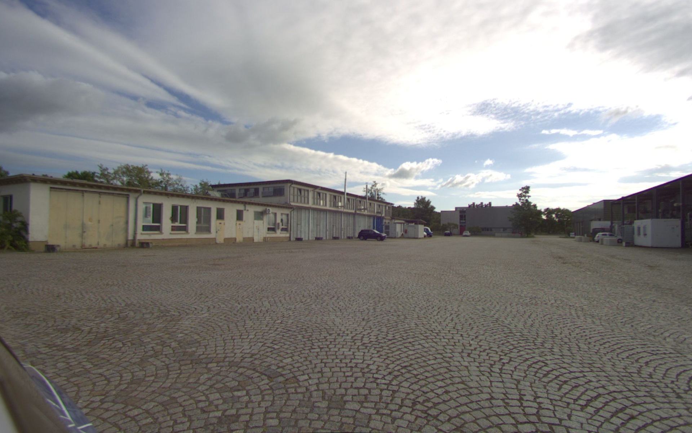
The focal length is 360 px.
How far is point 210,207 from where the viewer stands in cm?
3244

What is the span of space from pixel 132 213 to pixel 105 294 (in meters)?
20.8

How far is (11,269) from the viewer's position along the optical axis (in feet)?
40.9

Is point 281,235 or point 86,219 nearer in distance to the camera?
point 86,219

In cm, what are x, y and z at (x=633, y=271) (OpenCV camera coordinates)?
(1227, 228, 1509)

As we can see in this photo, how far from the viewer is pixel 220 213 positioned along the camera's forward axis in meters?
34.9

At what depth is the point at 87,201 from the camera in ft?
76.4

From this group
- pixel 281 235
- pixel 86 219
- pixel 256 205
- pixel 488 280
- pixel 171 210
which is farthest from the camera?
pixel 281 235

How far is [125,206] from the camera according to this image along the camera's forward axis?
84.0 feet

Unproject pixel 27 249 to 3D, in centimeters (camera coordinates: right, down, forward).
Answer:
(-1751, 185, 2010)

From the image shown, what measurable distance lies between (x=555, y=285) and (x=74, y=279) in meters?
13.3

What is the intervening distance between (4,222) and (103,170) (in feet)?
216

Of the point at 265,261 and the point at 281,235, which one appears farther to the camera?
the point at 281,235

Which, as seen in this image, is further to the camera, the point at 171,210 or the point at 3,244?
the point at 171,210

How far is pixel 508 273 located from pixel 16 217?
24737mm

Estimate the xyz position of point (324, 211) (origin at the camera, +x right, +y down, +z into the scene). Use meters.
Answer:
(-2.32, -0.50, 52.62)

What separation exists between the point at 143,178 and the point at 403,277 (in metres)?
79.8

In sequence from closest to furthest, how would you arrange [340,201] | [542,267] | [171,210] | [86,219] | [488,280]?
[488,280] → [542,267] → [86,219] → [171,210] → [340,201]

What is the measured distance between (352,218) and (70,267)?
5004cm

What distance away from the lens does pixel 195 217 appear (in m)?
30.9

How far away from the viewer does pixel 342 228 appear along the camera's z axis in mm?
57991

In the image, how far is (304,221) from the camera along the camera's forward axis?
4775 centimetres

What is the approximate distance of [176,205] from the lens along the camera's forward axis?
2928cm
